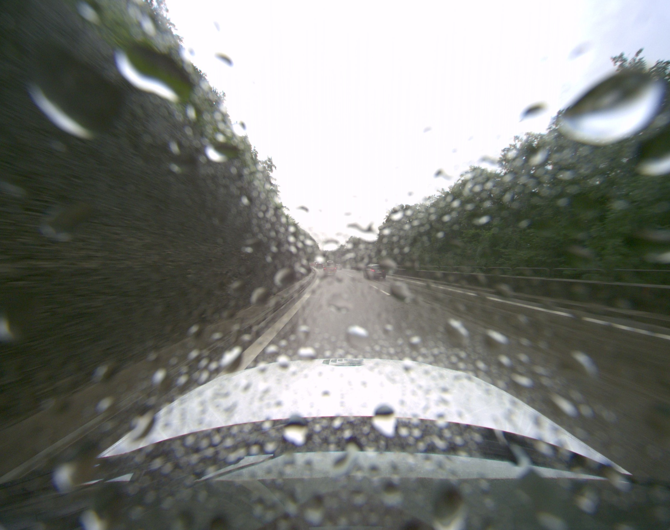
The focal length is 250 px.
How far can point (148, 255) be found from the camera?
444 cm

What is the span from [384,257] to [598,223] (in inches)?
1738

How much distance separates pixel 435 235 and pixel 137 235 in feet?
135

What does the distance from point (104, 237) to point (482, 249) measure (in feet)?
93.3

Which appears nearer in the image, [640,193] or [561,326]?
[561,326]

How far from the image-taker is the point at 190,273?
5.54 metres

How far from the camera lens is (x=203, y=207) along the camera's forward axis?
7.00m

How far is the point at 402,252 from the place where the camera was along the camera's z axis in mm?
60846

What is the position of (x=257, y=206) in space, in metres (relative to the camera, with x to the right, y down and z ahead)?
(-4.30, -2.94, 13.02)

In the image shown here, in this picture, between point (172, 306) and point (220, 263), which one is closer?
point (172, 306)

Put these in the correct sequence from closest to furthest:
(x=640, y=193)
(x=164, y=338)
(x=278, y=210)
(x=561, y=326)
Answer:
1. (x=164, y=338)
2. (x=561, y=326)
3. (x=640, y=193)
4. (x=278, y=210)

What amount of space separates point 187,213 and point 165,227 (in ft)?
3.53

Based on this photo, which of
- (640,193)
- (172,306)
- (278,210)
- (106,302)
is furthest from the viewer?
(278,210)

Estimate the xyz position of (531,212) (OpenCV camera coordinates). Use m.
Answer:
(23.00, -6.07, 30.15)

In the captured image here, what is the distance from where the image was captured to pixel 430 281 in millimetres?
19337

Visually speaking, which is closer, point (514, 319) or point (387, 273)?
point (514, 319)

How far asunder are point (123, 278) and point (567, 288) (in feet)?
40.8

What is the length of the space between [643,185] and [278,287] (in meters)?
16.9

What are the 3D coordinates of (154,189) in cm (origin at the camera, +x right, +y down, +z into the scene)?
(-378, -151, 513)

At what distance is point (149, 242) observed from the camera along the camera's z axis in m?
4.53

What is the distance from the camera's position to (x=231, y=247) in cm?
807

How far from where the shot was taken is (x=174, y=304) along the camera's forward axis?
4747 millimetres

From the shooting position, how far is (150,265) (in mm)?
4418
